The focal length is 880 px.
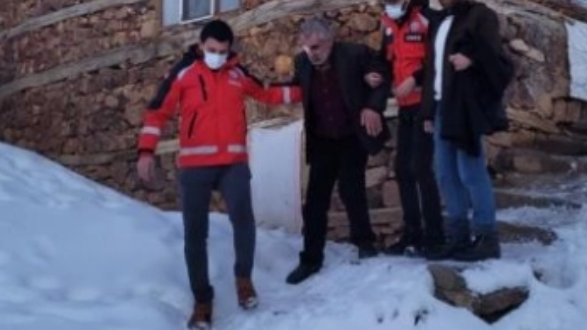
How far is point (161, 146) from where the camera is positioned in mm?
8600

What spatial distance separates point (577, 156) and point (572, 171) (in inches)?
11.9

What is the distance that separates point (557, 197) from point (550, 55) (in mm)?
1954

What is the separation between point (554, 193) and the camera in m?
5.75

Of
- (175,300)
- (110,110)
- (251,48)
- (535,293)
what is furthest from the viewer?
(110,110)

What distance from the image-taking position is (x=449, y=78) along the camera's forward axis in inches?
180

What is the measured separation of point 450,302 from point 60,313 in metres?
1.93

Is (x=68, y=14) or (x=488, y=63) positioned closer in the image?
(x=488, y=63)

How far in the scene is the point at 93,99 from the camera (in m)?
9.41

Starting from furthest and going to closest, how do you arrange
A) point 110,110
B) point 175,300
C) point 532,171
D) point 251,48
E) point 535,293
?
point 110,110, point 251,48, point 532,171, point 175,300, point 535,293

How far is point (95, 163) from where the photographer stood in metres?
9.25

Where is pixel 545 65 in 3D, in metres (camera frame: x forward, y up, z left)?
(7.10, 0.82, -2.08)

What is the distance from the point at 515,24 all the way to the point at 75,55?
5.01 m

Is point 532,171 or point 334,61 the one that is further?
point 532,171

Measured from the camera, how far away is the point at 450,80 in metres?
4.56

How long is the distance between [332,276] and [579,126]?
10.8 ft

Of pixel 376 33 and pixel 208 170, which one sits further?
pixel 376 33

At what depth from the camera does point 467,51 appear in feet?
14.9

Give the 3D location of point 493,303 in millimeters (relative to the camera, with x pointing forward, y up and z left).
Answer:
(3957, -630, -904)

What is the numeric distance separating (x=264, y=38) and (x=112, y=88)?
2318 mm

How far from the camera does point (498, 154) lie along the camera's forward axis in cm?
652

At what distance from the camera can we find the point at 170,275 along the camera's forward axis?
5.30m

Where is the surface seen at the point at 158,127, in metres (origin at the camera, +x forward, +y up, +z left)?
(4.97, 0.21, 0.74)
